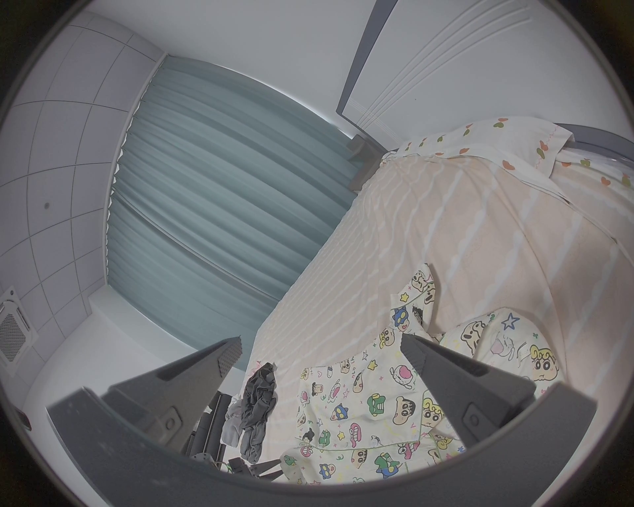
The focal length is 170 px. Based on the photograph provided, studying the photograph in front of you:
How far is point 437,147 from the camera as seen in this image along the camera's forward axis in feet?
1.187

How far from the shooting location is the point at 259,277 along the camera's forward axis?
5.554 feet

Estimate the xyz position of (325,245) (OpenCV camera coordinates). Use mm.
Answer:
(63, -61, 1212)

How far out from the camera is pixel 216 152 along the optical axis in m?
1.226

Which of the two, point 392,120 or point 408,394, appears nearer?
point 408,394

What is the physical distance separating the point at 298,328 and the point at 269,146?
138.6cm

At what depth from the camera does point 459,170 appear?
0.250 m

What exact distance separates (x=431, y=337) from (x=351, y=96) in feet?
3.258

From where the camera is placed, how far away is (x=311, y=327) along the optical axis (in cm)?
69.4

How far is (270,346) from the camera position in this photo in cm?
101.5

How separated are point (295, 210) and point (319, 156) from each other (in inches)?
20.00

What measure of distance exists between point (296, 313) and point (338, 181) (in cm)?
112.0

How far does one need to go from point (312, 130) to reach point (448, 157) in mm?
1292

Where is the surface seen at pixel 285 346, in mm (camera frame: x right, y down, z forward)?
(-164, 484, 822)

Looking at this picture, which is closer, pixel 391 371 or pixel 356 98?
pixel 391 371

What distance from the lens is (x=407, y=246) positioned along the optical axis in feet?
1.240

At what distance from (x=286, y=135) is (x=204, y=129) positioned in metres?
0.753

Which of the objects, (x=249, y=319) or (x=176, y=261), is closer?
(x=176, y=261)

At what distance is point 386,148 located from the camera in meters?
0.935

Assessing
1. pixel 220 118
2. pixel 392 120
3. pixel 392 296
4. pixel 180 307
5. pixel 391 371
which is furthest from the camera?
pixel 180 307

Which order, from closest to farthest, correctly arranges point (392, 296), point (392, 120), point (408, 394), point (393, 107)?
1. point (408, 394)
2. point (392, 296)
3. point (393, 107)
4. point (392, 120)

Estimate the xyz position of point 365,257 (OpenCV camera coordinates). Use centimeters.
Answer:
(17.9, 1.5, 61.4)

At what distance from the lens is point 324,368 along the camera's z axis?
45.0 cm
